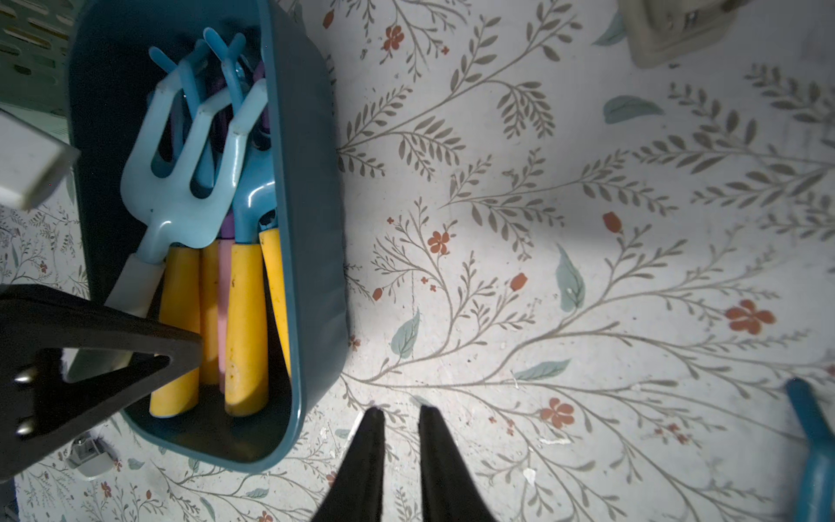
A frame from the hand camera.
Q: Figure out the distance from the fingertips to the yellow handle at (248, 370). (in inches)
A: 5.3 in
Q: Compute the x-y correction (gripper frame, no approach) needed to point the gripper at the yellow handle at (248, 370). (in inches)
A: left 3.9 in, down 2.1 in
